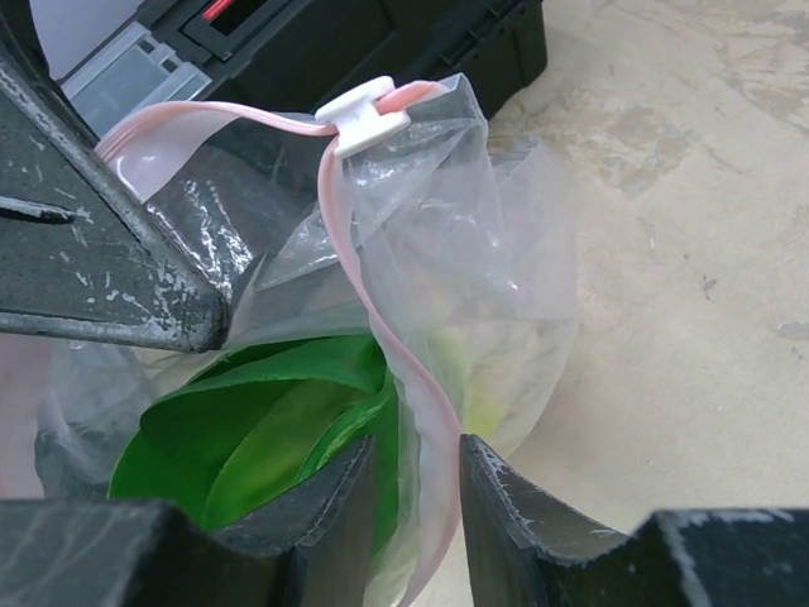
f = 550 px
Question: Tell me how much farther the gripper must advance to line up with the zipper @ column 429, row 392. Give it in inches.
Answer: About 0.3 inches

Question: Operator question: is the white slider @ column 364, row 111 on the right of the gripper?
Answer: No

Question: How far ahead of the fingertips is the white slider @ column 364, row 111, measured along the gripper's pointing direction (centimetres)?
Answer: About 4.1 centimetres

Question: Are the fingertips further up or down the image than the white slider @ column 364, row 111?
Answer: Down

